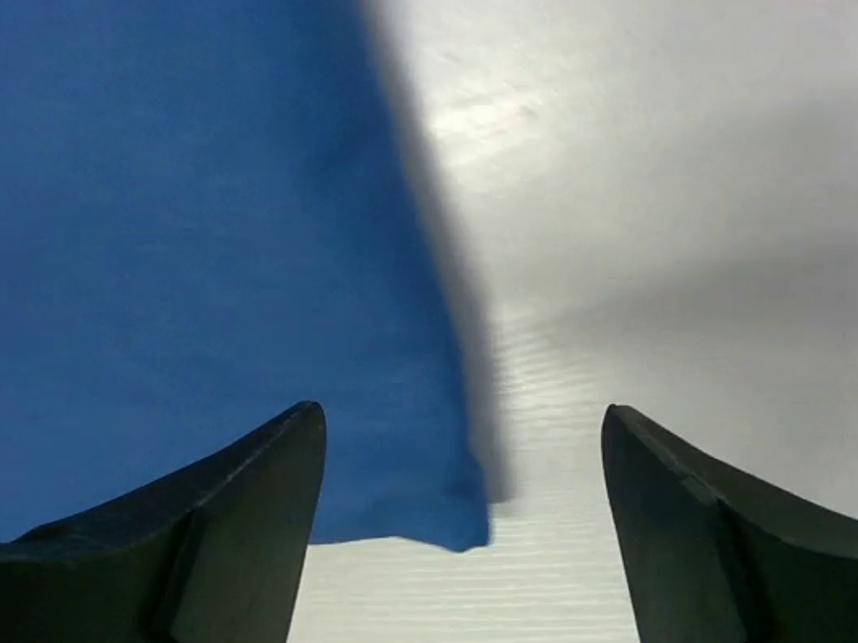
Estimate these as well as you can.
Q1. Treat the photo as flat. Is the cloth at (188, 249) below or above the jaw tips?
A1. The cloth at (188, 249) appears above the jaw tips in the photo.

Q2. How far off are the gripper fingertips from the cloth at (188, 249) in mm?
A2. The cloth is located 141 mm from the end effector's fingertips.

